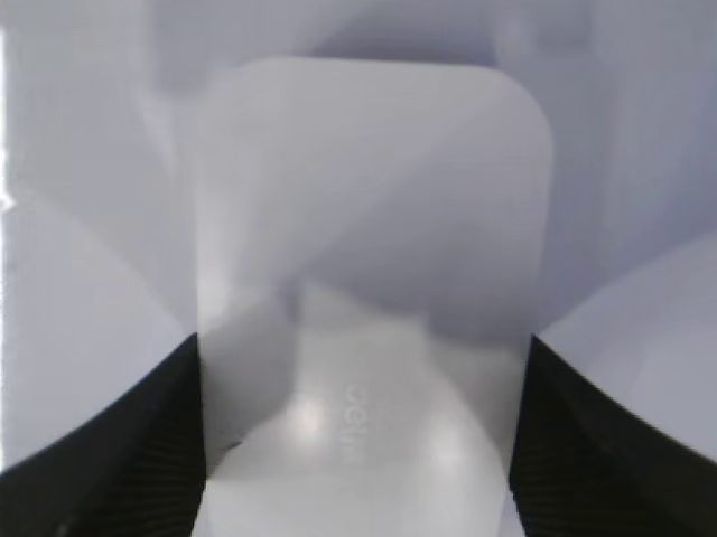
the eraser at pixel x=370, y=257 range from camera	97 mm
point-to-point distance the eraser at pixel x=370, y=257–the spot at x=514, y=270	26 mm
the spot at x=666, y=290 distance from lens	132 mm
